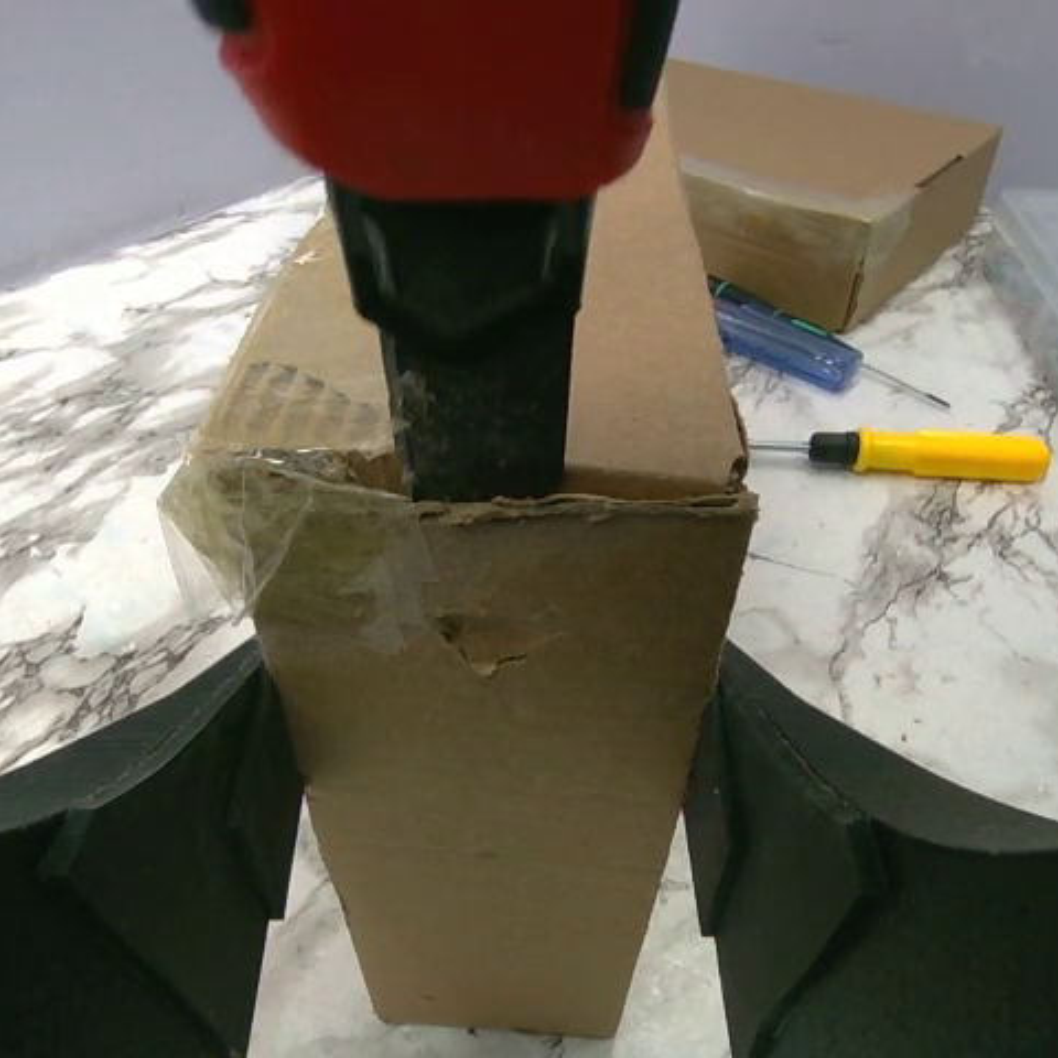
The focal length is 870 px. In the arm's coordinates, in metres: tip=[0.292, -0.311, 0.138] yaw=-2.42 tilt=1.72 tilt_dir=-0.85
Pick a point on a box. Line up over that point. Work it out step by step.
Box: at (494, 664)
Where the gripper would land: (514, 957)
Gap right in the picture ≈ 0.003 m
Gap up in the picture ≈ -0.029 m (measured in the arm's xy plane; from this camera angle, the point appears above the landing spot)
Picture right, in the arm's axes = (cos(yaw), sin(yaw)) = (cos(-2.42), sin(-2.42)) = (-0.751, -0.661)
Picture up, in the arm's axes = (-sin(yaw), cos(yaw)) = (0.661, -0.751)
Move = gap right × picture right + gap up × picture up = 0.003 × (-0.751, -0.661) + (-0.029) × (0.661, -0.751) = (-0.021, 0.020) m
Target = tip + move = (0.292, -0.311) + (-0.021, 0.020) = (0.271, -0.291) m
Distance to move = √((-0.021)² + 0.020²) = 0.029 m
Already lined up (within 0.02 m)? 0.029 ≥ 0.02, so no
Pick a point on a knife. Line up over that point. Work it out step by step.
Knife: at (466, 245)
Where the gripper would land: (514, 957)
Gap right in the picture ≈ 0.003 m
Gap up in the picture ≈ -0.033 m (measured in the arm's xy plane; from this camera angle, the point appears above the landing spot)
Picture right, in the arm's axes = (cos(yaw), sin(yaw)) = (cos(-2.42), sin(-2.42)) = (-0.751, -0.661)
Picture up, in the arm's axes = (-sin(yaw), cos(yaw)) = (0.661, -0.751)
Move = gap right × picture right + gap up × picture up = 0.003 × (-0.751, -0.661) + (-0.033) × (0.661, -0.751) = (-0.024, 0.023) m
Target = tip + move = (0.292, -0.311) + (-0.024, 0.023) = (0.268, -0.288) m
Distance to move = √((-0.024)² + 0.023²) = 0.033 m
Already lined up (within 0.02 m)? 0.033 ≥ 0.02, so no
